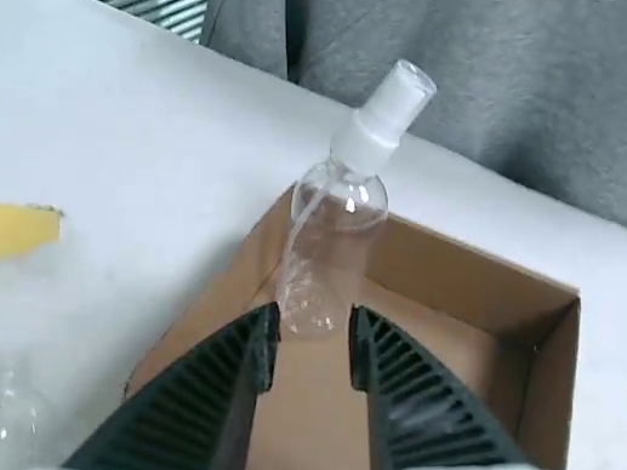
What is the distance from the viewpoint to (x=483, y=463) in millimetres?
83

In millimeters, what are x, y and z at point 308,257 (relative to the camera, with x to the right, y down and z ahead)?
(-2, 11, 266)

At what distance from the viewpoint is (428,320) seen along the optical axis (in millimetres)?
321

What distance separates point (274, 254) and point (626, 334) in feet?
0.776

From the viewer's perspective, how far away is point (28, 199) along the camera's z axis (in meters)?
0.325

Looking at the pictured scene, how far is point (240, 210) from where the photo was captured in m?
0.359

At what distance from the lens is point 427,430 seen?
0.090 metres

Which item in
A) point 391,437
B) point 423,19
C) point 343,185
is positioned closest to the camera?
point 391,437

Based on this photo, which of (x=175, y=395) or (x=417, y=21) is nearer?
(x=175, y=395)

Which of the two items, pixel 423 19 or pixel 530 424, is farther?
pixel 423 19

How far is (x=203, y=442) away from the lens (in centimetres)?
9.0

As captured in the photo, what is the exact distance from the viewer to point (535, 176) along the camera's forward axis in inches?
17.80

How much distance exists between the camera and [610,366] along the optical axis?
1.092 ft

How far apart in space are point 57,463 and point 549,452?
0.205 m

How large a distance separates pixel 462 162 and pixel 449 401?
39.2cm

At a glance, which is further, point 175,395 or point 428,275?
point 428,275

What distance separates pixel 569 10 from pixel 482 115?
97mm

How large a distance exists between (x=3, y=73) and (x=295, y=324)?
0.968ft

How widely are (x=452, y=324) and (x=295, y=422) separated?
4.61 inches

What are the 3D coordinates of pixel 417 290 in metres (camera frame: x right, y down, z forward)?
(0.062, 0.033, 0.323)

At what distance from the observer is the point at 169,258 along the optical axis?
0.316 meters

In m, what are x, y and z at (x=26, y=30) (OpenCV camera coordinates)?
(-0.233, -0.166, 0.451)

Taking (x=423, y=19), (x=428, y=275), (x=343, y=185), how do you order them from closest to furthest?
(x=343, y=185) < (x=428, y=275) < (x=423, y=19)
